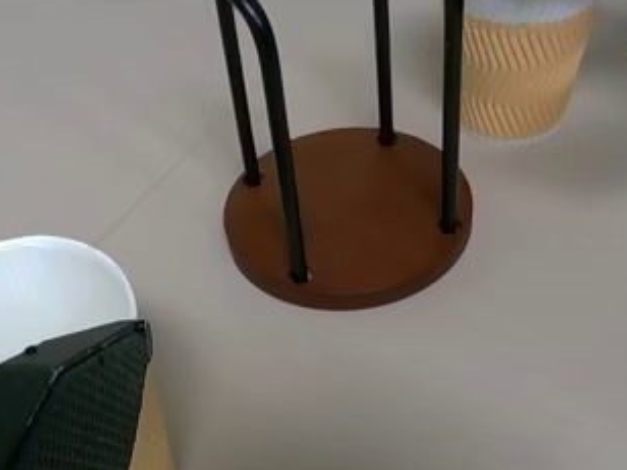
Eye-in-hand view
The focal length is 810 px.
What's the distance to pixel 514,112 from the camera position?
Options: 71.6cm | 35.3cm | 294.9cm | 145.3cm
35.3cm
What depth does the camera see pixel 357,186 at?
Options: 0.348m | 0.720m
0.348m
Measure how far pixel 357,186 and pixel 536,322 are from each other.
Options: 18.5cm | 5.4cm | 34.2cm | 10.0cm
10.0cm
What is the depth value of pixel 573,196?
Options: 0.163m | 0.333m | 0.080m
0.333m
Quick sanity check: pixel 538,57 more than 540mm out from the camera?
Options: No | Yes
No
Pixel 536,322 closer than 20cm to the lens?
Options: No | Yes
No
